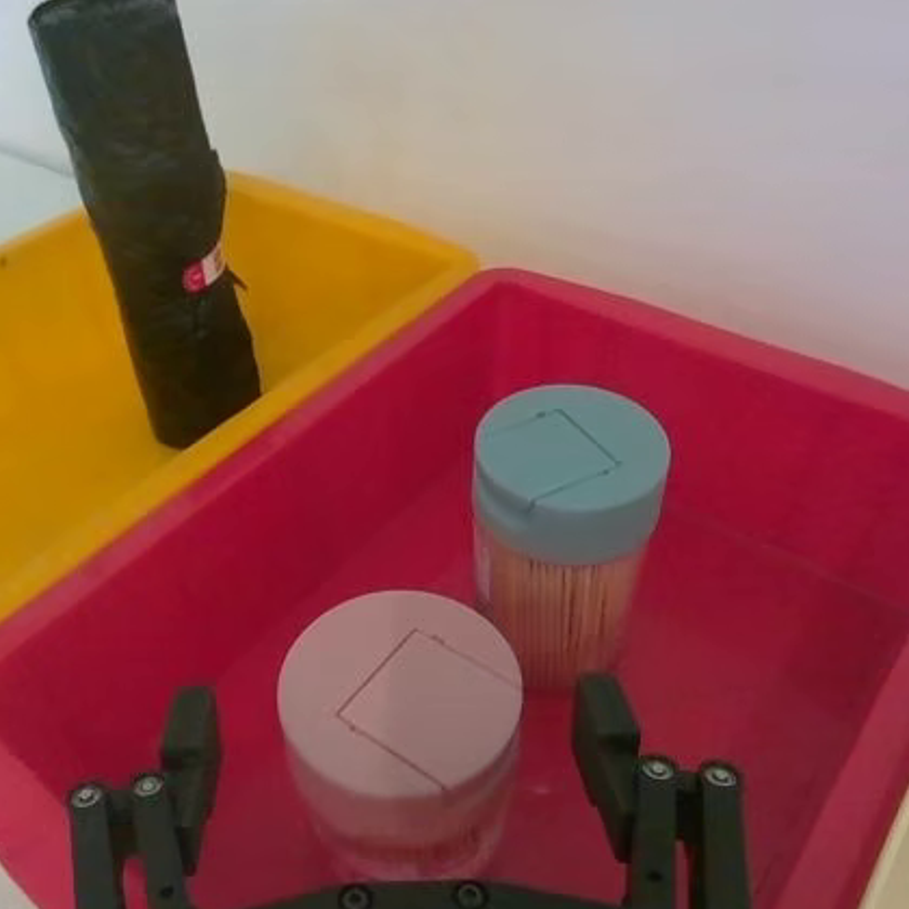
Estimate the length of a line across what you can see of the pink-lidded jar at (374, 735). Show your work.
True size ≈ 4.5 cm
Edge pixels: (284, 735), (516, 735)
Size in the image = 516 - 284 = 232 px
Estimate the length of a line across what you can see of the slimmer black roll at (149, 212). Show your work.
True size ≈ 4.7 cm
Edge pixels: (94, 229), (225, 191)
Size in the image = sqrt((225 - 94)^2 + (229 - 191)^2) = 136 px
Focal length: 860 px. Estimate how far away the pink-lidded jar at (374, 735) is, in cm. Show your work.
Depth = focal length * true size / size in the image = 860 * 4.5 / 232 = 16.7 cm
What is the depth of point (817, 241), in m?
0.298
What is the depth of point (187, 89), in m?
0.261
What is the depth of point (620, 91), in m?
0.314
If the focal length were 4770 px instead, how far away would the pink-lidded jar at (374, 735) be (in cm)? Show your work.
Depth = focal length * true size / size in the image = 4770 * 4.5 / 232 = 92.5 cm
